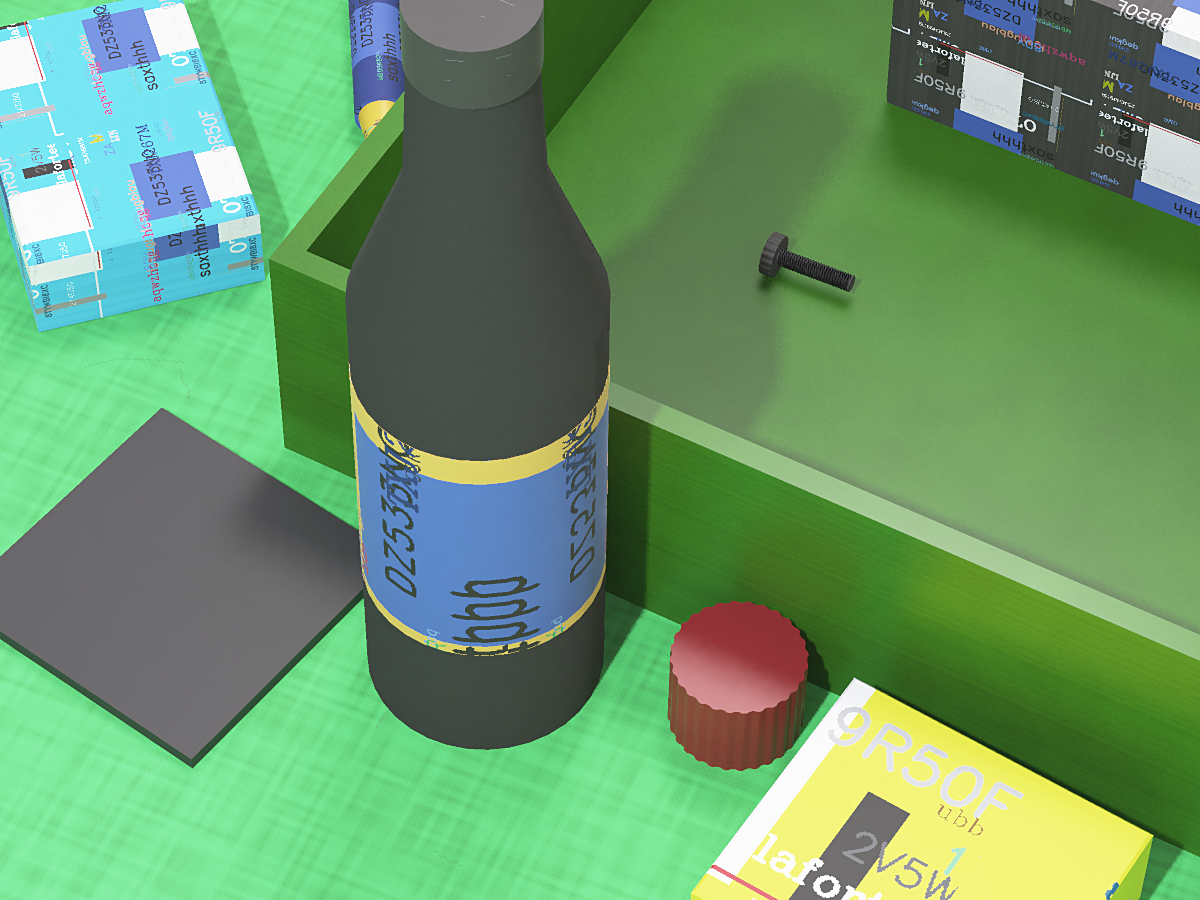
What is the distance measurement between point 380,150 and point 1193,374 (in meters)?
0.227

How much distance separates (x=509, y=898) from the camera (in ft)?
3.137

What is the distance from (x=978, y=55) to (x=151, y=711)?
11.59 inches

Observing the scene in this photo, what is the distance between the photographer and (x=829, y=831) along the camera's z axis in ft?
3.067

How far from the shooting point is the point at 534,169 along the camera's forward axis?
850 mm

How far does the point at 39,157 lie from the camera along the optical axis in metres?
1.069

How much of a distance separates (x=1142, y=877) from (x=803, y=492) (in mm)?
123

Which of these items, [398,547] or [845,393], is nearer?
[398,547]

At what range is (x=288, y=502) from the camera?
1026 mm

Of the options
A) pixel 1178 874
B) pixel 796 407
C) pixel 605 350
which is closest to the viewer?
pixel 605 350

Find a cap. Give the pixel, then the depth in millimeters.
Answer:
[737, 685], 966 millimeters

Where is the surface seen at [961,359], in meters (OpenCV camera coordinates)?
(0.097, -0.024, 1.060)

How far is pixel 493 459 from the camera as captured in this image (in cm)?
89.3

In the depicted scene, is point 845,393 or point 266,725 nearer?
point 266,725

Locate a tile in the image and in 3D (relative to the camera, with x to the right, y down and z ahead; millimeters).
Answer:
(177, 585), at (-108, 35, 1009)

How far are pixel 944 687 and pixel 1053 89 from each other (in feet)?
0.644

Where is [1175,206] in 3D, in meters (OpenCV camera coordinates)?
(0.159, -0.067, 1.090)

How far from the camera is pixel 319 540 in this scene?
1.019 m

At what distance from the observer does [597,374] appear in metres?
0.897
